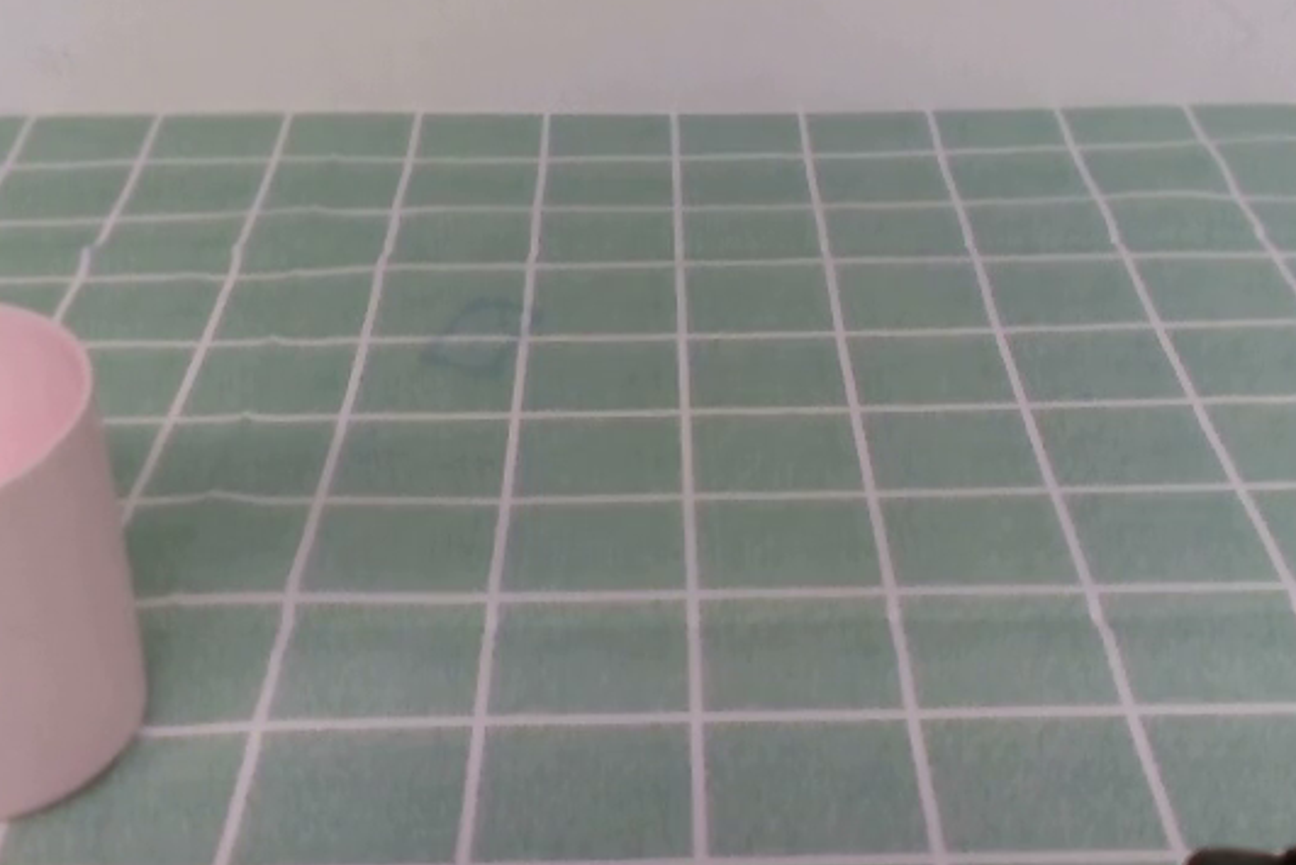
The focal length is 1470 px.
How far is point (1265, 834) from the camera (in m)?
0.320
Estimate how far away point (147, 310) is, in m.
0.490
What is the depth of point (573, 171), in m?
0.568
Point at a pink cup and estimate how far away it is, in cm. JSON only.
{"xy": [10, 564], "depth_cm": 27.5}
